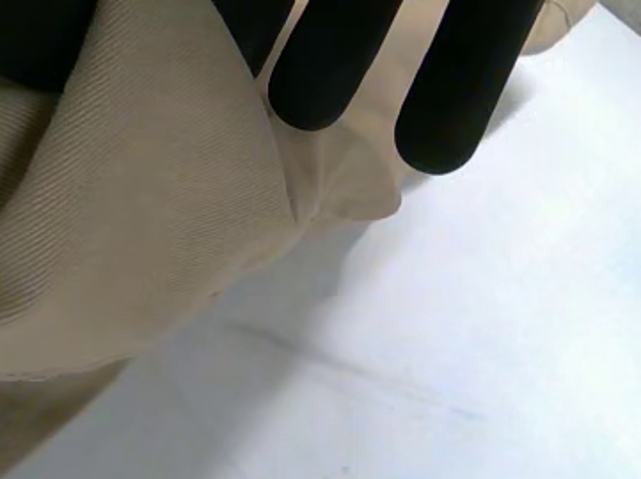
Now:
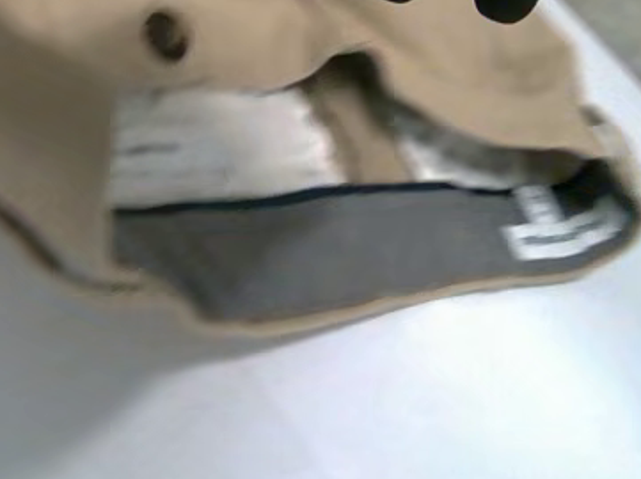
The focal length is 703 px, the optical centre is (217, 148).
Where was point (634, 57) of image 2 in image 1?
out of view
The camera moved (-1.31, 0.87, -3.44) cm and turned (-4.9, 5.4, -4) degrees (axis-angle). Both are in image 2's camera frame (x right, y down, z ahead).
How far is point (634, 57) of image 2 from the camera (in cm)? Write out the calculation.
Match in image 1: out of view, so can't triangulate
Depth by eye ≈ 59.8 cm
